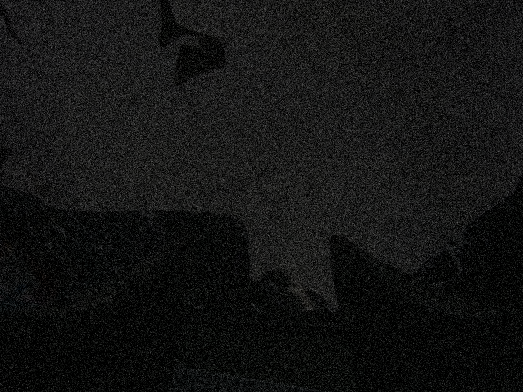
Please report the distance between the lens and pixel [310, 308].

approx. 372 millimetres

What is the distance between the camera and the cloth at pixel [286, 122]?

approx. 252 millimetres

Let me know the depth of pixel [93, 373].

approx. 64 millimetres

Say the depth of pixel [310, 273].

approx. 336 millimetres

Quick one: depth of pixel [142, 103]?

approx. 300 millimetres

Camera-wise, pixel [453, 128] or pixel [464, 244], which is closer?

pixel [453, 128]

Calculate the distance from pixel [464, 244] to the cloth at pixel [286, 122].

approx. 172 millimetres

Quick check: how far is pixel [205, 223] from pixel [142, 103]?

approx. 141 millimetres

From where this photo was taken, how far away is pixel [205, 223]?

approx. 362 millimetres

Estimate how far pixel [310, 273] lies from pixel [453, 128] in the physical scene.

approx. 193 millimetres

